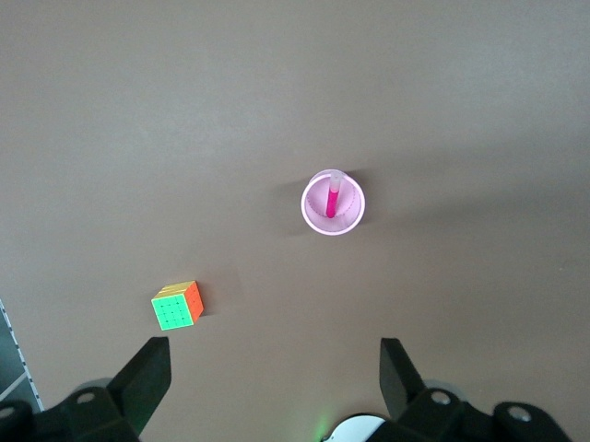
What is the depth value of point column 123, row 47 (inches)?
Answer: 22.1 inches
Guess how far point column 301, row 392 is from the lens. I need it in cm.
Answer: 69.8 centimetres
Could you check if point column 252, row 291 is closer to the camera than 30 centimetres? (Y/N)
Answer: N
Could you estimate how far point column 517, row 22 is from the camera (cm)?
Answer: 52.4 centimetres
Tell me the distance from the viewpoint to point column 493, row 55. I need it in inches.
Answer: 21.1 inches
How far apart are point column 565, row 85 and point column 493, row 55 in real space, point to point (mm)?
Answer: 121 millimetres
